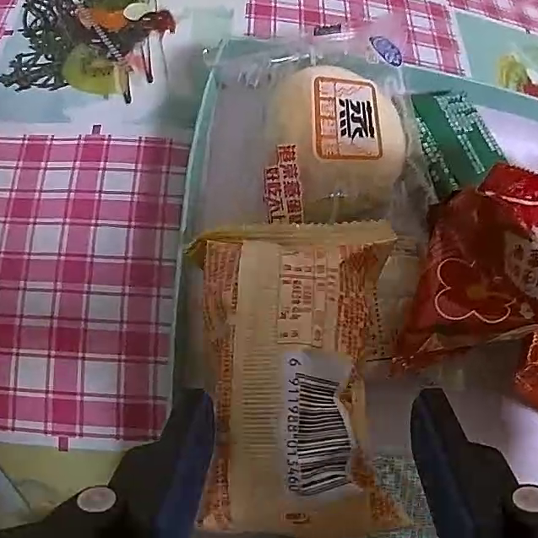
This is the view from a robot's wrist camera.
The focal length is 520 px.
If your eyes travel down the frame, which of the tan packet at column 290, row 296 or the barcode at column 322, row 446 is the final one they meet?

The barcode

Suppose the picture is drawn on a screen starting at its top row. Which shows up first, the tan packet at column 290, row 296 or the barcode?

The tan packet

